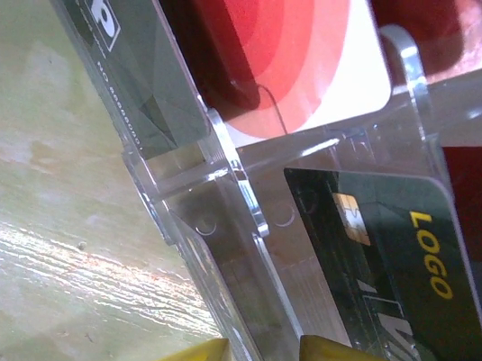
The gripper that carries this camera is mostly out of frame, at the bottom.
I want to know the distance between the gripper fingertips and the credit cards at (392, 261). 0.044 meters from the fingertips.
